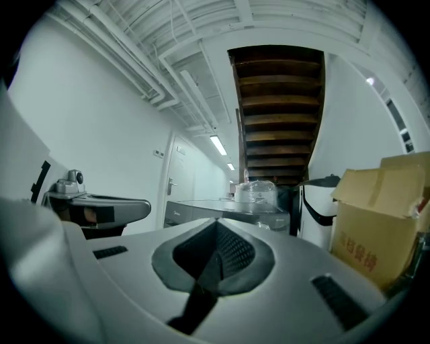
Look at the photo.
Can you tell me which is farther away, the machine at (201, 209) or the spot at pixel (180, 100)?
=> The spot at pixel (180, 100)
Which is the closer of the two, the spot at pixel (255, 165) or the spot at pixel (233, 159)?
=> The spot at pixel (255, 165)
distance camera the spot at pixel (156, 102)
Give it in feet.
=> Approximately 4.7 feet
